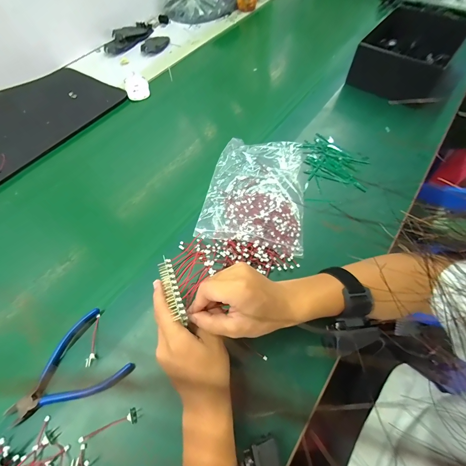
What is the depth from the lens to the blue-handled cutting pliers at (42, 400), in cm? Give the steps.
Edges: (98, 308), (15, 424)
True size across the view ≈ 18.1 cm
Apparent size = sqrt((98 - 15)^2 + (424 - 308)^2) = 143 px
Focal length ≈ 250 px
Depth = focal length * true size / apparent size = 250 * 18.1 / 143 = 31.6 cm
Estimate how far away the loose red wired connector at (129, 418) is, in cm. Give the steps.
Edges: (79, 443), (140, 409)
True size across the view ≈ 8.2 cm
Apparent size = sqrt((140 - 79)^2 + (443 - 409)^2) = 70 px
Depth = focal length * true size / apparent size = 250 * 8.2 / 70 = 29.3 cm
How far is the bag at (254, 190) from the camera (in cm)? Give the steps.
Edges: (289, 141), (289, 256)
True size across the view ≈ 20.5 cm
Apparent size = 256 - 141 = 115 px
Depth = focal length * true size / apparent size = 250 * 20.5 / 115 = 44.6 cm
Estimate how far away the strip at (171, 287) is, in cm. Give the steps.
Edges: (164, 257), (185, 326)
True size across the view ≈ 8.1 cm
Apparent size = sqrt((185 - 164)^2 + (326 - 257)^2) = 72 px
Depth = focal length * true size / apparent size = 250 * 8.1 / 72 = 28.1 cm
